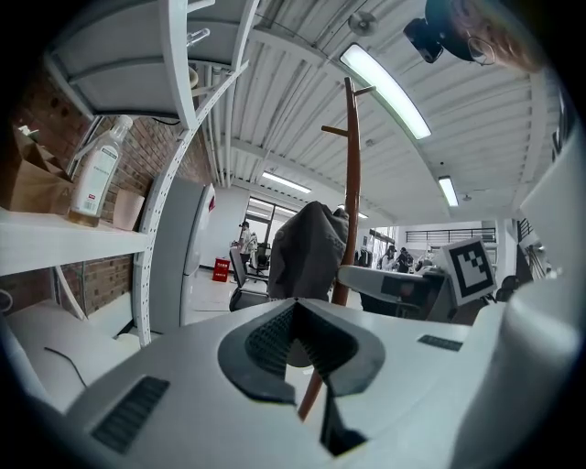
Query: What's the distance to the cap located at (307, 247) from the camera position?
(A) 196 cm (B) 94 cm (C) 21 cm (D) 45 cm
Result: (C) 21 cm
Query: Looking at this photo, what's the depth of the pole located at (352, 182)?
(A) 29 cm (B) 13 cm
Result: (A) 29 cm
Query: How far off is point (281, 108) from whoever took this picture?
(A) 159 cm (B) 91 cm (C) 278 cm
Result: (A) 159 cm
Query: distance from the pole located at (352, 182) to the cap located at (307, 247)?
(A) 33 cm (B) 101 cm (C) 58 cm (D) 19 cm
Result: (D) 19 cm
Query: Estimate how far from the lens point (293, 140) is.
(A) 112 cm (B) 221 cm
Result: (B) 221 cm
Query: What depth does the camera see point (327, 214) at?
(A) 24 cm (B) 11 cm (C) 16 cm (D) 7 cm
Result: (A) 24 cm
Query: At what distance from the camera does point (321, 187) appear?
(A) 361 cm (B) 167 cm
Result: (A) 361 cm
